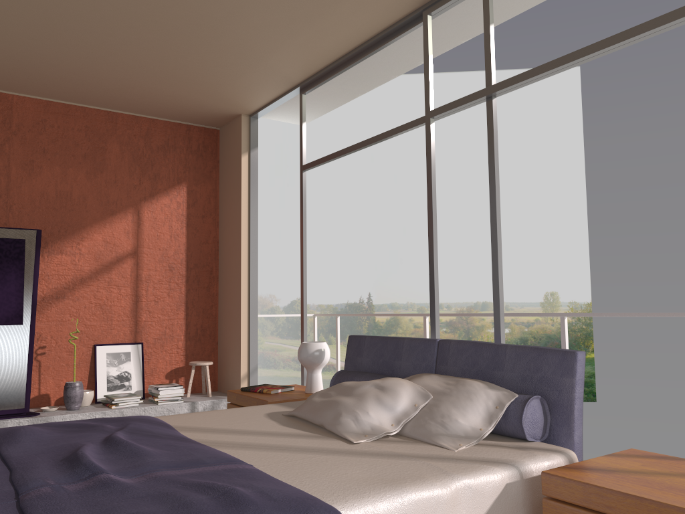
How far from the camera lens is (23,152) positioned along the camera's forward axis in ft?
18.0

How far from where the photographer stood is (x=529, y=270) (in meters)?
22.3

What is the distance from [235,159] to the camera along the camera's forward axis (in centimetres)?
622

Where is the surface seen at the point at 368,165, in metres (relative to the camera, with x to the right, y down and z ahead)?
(1.01, -3.57, 23.22)

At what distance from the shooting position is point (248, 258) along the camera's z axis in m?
6.06

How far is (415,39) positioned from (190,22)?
1.65 m

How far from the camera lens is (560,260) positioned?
22251 mm

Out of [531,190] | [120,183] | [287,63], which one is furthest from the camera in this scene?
[531,190]

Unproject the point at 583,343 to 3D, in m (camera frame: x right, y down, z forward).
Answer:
(8.90, 3.20, 21.90)

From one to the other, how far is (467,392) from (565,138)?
22.1 m

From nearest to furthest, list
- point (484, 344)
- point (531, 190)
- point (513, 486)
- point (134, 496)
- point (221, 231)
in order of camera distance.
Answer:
point (134, 496)
point (513, 486)
point (484, 344)
point (221, 231)
point (531, 190)

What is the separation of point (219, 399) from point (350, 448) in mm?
3686

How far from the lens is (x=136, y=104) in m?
5.82

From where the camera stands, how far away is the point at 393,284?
74.5ft

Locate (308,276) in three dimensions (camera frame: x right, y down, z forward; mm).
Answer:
(-1338, 741, 23043)

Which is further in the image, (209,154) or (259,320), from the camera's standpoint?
(259,320)

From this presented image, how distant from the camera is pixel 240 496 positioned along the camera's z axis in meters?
1.64

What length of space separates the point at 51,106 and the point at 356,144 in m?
3.10

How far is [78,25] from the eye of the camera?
13.8 feet

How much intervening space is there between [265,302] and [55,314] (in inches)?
693

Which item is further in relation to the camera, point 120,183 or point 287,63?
point 120,183

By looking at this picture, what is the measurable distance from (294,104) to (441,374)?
3658 millimetres

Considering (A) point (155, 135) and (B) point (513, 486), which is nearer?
(B) point (513, 486)
